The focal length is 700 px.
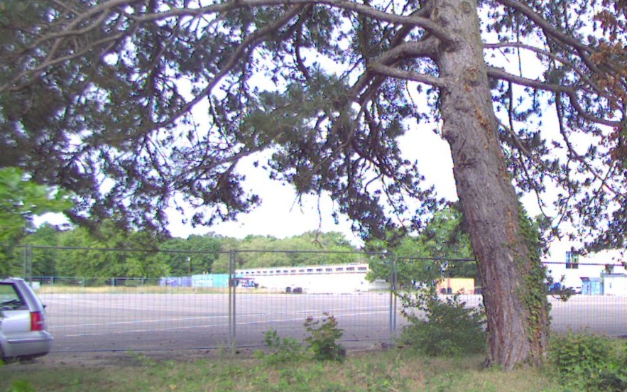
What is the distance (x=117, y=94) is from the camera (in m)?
11.2

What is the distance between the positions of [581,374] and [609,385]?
0.37 metres

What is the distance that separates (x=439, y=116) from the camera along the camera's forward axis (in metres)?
9.50

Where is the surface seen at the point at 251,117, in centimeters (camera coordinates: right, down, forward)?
(-81, -102, 1005)

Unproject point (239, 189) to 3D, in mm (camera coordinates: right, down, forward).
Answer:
(-1417, -90, 14460)

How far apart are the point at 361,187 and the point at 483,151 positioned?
780 cm

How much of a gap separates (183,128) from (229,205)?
8.87 ft

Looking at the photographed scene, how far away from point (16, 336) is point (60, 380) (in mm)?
2978

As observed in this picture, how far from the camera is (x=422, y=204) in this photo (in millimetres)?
15366

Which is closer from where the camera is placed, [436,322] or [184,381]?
[184,381]

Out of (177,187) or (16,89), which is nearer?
(16,89)

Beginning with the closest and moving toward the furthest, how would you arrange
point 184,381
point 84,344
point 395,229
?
point 184,381, point 84,344, point 395,229

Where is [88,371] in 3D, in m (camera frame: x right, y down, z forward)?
(-3.00, 2.29, 9.84)

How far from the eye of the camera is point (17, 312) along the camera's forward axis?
10.7 metres

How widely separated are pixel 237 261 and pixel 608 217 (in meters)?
7.68

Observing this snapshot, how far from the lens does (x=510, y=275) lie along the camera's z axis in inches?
335

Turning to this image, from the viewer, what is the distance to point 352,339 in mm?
16238

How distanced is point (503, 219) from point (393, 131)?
6406mm

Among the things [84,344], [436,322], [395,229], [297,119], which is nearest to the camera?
[297,119]

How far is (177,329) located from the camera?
19.3 m

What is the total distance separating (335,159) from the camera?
1749 centimetres

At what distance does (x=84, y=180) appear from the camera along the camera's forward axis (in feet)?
41.9

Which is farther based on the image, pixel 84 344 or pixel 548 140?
pixel 84 344
